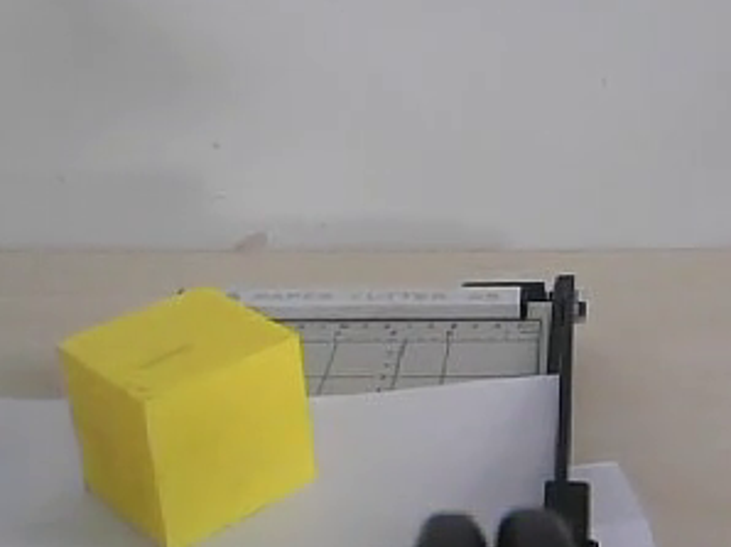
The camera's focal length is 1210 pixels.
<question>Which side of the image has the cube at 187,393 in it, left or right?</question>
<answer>left</answer>
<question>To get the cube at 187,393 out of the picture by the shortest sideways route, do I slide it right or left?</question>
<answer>left</answer>
